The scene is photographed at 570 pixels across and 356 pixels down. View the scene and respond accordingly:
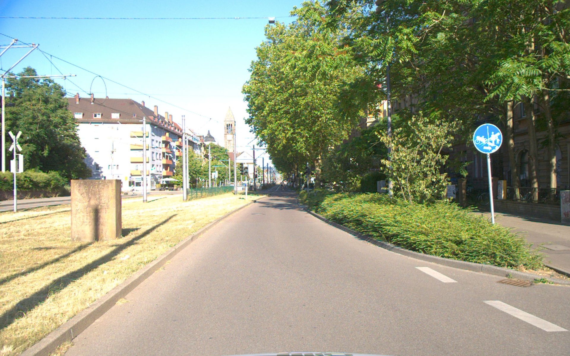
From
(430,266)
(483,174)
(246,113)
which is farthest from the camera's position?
(246,113)

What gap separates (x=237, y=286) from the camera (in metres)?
7.20

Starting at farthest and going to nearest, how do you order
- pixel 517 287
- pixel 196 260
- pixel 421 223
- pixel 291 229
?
pixel 291 229 > pixel 421 223 > pixel 196 260 > pixel 517 287

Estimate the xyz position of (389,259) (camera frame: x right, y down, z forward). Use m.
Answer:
(2.09, 1.67, 9.97)

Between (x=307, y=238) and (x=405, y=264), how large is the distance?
506cm

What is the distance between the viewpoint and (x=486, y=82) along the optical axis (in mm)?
13318

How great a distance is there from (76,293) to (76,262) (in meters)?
3.77

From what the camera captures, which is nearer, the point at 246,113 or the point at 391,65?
the point at 391,65

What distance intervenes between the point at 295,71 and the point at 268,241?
9088mm

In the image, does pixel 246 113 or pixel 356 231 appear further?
pixel 246 113

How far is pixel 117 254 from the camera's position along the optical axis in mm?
10407

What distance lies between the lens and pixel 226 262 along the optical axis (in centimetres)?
939

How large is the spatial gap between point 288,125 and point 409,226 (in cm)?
3374

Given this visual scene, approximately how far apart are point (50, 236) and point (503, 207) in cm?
1782

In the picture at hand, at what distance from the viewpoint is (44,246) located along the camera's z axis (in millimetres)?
12994

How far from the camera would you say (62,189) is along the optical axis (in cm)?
6700

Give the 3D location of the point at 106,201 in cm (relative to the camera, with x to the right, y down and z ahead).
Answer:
(-498, 69, 1301)

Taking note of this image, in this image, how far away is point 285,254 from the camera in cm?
1054

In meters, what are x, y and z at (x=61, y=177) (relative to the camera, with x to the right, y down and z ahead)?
(-35.79, 0.37, 75.04)

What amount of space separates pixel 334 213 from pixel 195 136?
2683 centimetres

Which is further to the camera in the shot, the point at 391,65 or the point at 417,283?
the point at 391,65

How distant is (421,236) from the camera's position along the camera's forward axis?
10229 millimetres

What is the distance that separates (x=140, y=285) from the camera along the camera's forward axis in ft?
23.5
